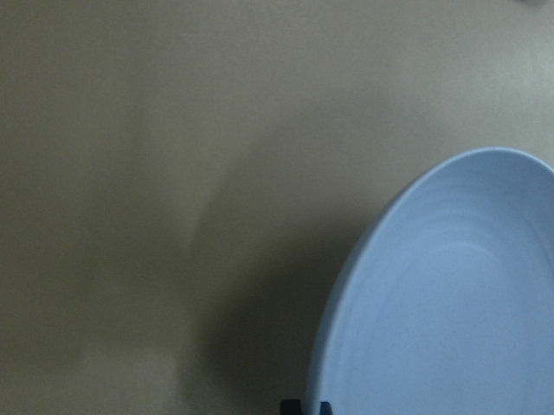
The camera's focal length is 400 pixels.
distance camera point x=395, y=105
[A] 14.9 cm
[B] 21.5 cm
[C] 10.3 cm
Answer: B
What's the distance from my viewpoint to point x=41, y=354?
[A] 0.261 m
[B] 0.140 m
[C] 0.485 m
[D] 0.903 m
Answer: B
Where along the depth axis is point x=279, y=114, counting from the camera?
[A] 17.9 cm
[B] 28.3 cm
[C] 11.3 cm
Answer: A
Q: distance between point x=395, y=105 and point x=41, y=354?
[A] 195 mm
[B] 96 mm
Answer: A
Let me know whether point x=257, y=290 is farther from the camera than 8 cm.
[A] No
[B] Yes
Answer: B
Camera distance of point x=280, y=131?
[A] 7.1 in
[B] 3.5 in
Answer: A
